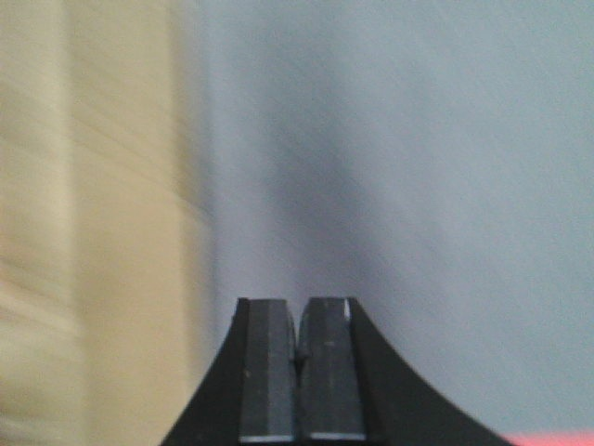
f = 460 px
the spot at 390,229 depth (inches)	12.1
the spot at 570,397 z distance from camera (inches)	11.1
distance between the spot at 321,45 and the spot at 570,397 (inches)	11.0
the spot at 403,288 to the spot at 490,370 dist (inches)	2.8
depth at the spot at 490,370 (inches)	11.4
